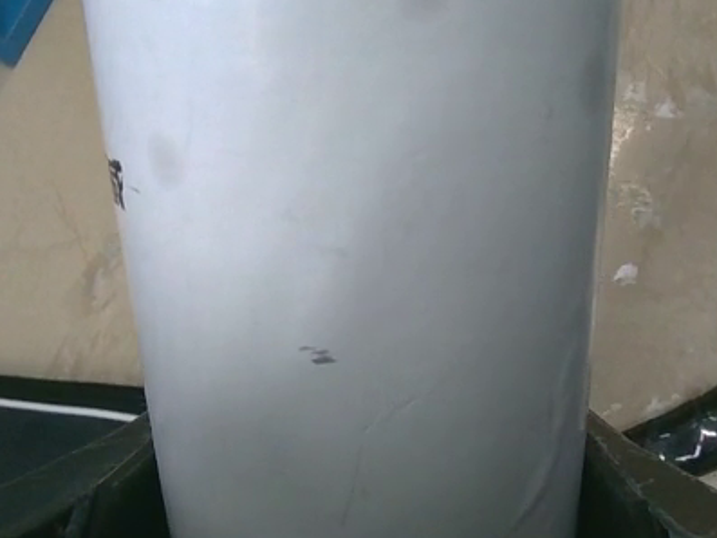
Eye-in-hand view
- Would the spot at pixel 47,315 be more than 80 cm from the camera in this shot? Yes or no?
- no
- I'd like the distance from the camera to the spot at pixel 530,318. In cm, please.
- 7.4 cm
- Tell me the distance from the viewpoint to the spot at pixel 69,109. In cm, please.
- 41.1 cm
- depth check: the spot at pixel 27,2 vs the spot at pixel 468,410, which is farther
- the spot at pixel 27,2
